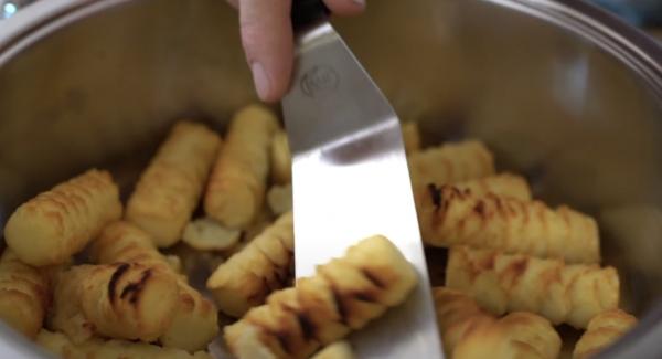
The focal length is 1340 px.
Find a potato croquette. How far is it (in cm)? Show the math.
Position in the image: (173, 182)
Edge pixels: (149, 233), (202, 125)
Apparent span = √((202 − 149)² + (233 − 125)²) = 120 px
Real span ≈ 4.9 cm
Depth = focal length × real span / apparent span = 1340 × 4.9 / 120 = 54.7 cm
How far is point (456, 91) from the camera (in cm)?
57.9
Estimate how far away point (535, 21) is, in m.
0.541
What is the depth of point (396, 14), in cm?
57.4
